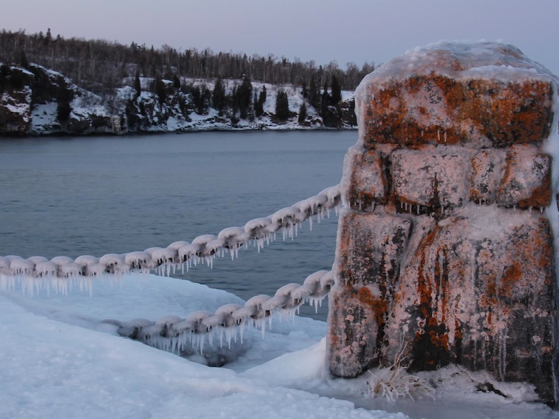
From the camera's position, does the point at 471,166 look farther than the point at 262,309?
No

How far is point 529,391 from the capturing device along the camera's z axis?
161 inches

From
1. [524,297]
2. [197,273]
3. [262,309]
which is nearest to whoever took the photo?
[524,297]

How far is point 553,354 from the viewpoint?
406cm

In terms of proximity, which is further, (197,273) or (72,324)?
(197,273)

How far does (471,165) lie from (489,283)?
675 mm

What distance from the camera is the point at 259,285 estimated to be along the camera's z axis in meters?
13.4

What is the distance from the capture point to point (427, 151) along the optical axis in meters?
4.25

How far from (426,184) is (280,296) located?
4.39 ft

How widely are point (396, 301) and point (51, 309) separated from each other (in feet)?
9.26

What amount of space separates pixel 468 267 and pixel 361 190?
752 mm

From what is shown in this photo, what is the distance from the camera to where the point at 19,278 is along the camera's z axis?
5813mm

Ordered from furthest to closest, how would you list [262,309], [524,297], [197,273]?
[197,273] > [262,309] > [524,297]

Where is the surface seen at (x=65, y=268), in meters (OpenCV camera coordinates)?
(-1.65, 0.46, 5.68)

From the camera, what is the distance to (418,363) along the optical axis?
14.0ft

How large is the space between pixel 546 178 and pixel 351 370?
1558 mm

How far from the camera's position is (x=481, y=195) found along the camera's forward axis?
4.14 metres

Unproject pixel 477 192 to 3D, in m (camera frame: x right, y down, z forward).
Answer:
(1.11, -0.10, 4.14)

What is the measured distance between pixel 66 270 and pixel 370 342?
2581 millimetres

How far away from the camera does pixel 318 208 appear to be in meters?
4.98

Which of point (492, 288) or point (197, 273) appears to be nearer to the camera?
point (492, 288)

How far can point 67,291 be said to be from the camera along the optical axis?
7.06 metres

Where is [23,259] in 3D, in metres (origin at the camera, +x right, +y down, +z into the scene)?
(-2.02, 0.39, 5.78)
